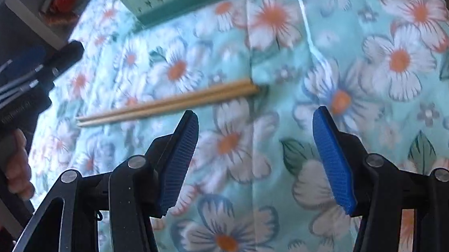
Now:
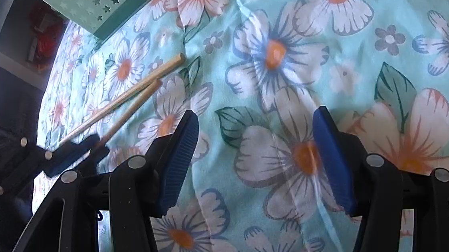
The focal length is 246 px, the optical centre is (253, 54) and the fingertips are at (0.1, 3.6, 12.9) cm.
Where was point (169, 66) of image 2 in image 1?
[237, 85]
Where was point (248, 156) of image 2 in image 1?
[305, 183]
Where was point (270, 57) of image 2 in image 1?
[335, 103]
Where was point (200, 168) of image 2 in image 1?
[261, 187]
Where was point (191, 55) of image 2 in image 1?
[260, 81]
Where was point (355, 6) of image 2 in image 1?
[409, 79]
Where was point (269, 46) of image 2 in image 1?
[336, 94]
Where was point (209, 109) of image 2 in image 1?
[274, 137]
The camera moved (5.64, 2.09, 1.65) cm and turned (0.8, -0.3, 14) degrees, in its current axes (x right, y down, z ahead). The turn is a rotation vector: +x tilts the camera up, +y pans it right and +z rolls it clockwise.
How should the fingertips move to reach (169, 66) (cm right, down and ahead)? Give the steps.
Same point in image 1: (237, 85)
Lens distortion: small
Corrected for the turn = (237, 85) rotated by (-0.8, 0.3, -14) degrees = (247, 91)
Shift in x = 247 − 169 = 78 px
Pixels from centre = 247 − 253 = -6 px
Depth = (focal length × move right − pixels from centre × move ahead) / shift = (246 × 5.64 − (-6) × 1.65) / 78 = (1387.44 − (-9.9)) / 78 = 1397.34 / 78 = 17.9 cm
Right of the camera ≈ -6.3 cm
Down from the camera ≈ 0.9 cm
From the fingertips = (right, down, depth) − fingertips = (-6.3, 0.9, 17.9) − (0.1, 3.6, 12.9) = (-6.4, -2.7, 5.0) cm
Would the fingertips close on that exact spot? no
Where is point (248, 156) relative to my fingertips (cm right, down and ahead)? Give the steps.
Same point in image 1: (305, 183)
Lens distortion: too large to triangulate
Estimated depth ≈ 12.2 cm
Right of the camera ≈ -0.2 cm
Down from the camera ≈ 5.4 cm
From the fingertips = (right, down, depth) − fingertips = (-0.2, 5.4, 12.2) − (0.1, 3.6, 12.9) = (-0.3, 1.8, -0.7) cm
Would the fingertips close on that exact spot? maybe
